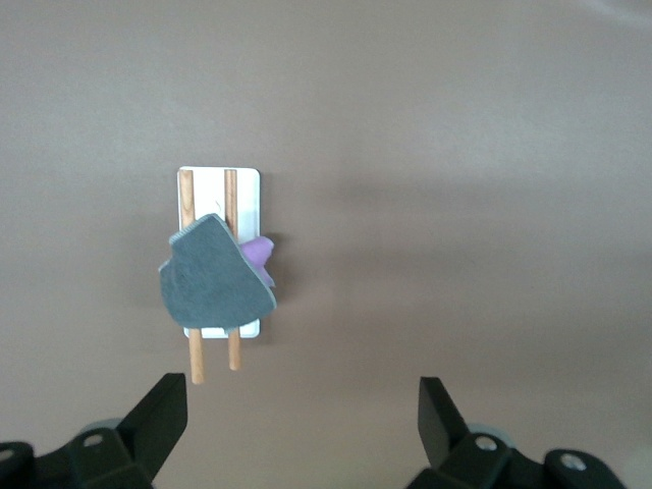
In the tool frame, what's the up-or-down component of the offset to the towel at (216,284) from the tool axis? Report lengths in cm.

0.1 cm up

What's the remaining forward stroke to the towel at (216,284)? Report lengths in cm.

25.9 cm

How big is the sideways gap from the hand to the towel at (216,284), and which way? Report lengths in cm.

11.1 cm to the left

